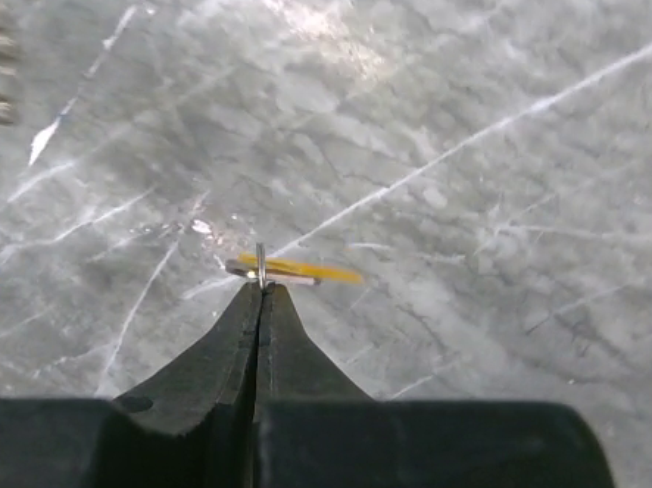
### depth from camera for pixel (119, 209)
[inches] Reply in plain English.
I'd say 10.0 in.

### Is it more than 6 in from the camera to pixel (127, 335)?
Yes.

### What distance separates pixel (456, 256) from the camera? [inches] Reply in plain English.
Close to 9.3 in.

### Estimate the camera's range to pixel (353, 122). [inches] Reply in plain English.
9.3 in.

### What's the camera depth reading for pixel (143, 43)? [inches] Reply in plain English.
The camera is 9.6 in from pixel (143, 43).

